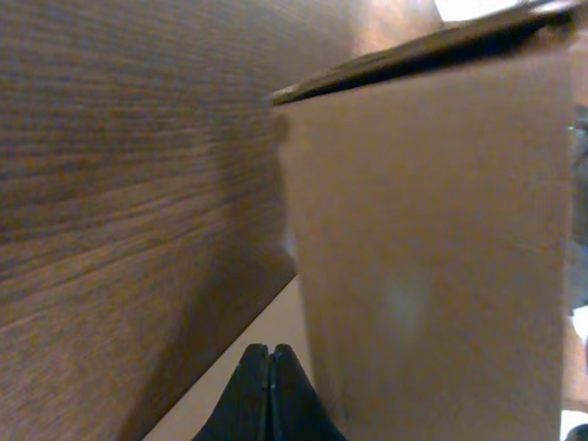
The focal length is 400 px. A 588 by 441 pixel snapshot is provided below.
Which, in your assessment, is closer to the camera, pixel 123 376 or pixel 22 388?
pixel 22 388

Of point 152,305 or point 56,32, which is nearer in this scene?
point 56,32

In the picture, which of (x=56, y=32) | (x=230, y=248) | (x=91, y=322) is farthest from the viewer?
(x=230, y=248)

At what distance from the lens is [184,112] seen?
0.498 ft

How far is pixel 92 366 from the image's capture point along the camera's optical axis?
0.424ft

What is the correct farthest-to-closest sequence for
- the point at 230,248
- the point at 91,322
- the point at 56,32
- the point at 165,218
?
1. the point at 230,248
2. the point at 165,218
3. the point at 91,322
4. the point at 56,32

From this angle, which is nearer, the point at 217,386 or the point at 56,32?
the point at 56,32

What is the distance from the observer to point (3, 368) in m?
0.10

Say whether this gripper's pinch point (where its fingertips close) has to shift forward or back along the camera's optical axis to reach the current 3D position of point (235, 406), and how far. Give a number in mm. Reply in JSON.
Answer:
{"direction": "back", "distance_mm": 32}

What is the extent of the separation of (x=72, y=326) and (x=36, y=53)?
3.10 inches

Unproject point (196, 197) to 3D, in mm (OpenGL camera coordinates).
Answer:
(-42, 10, -167)

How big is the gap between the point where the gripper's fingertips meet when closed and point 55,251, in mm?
69

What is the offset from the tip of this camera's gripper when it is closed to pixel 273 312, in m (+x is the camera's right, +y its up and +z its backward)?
(-0.008, -0.026, -0.163)

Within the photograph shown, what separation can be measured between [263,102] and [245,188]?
0.05 metres

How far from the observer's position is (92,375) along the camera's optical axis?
0.13m

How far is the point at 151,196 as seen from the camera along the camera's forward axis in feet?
0.47

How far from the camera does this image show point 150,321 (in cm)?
15.2

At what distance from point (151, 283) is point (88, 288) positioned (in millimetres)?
29

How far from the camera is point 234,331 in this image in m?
0.22

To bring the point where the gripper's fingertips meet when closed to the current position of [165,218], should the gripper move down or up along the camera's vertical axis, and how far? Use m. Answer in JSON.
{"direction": "up", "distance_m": 0.035}

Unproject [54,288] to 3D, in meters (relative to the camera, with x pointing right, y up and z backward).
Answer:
(-0.070, -0.020, -0.112)

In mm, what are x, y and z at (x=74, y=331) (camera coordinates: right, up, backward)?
(-69, -35, -120)

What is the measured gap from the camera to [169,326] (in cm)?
16.4

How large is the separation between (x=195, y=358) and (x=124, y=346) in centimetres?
5.1

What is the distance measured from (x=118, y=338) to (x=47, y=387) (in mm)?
27

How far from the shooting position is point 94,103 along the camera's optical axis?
0.12m

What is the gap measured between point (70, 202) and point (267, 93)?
127 millimetres
